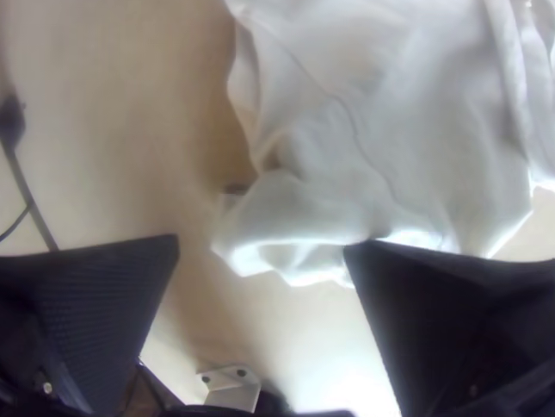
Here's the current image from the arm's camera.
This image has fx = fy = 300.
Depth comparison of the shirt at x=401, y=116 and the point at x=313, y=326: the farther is the point at x=313, y=326.
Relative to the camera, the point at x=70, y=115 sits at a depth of 17.7 centimetres.
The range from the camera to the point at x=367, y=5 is 12.3 centimetres.
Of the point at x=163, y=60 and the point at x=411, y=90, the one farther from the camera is the point at x=163, y=60.
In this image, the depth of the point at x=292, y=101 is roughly 11.5 centimetres.
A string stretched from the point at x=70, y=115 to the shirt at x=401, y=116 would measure 22.3 centimetres.
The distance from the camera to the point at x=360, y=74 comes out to 11.8 centimetres.
